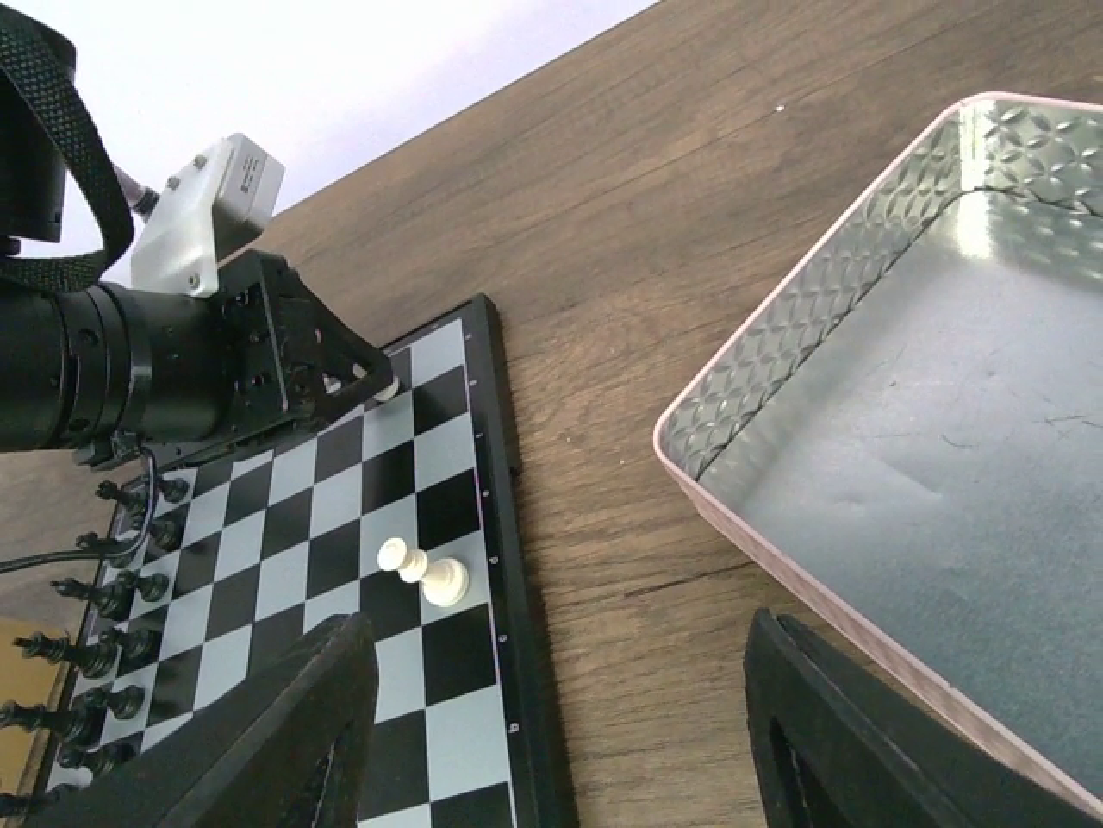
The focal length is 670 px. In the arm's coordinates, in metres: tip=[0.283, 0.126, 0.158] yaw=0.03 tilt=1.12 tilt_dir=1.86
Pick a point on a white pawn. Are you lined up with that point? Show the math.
White pawn: at (442, 578)
Where the gripper would land if lowered straight down: (785, 780)
Gap right in the picture ≈ -0.110 m
Gap up in the picture ≈ 0.071 m
Picture right, in the arm's axes = (cos(yaw), sin(yaw)) = (cos(0.03), sin(0.03)) = (1.000, 0.030)
Picture up, in the arm's axes = (-sin(yaw), cos(yaw)) = (-0.030, 1.000)
Move = gap right · picture right + gap up · picture up = -0.110 · (1.000, 0.030) + 0.071 · (-0.030, 1.000) = (-0.112, 0.068) m
New position = tip + move = (0.283, 0.126) + (-0.112, 0.068) = (0.171, 0.194) m
Distance to move = √((-0.112)² + 0.068²) = 0.131 m
Lined up (within 0.02 m)? 0.131 ≥ 0.02, so no
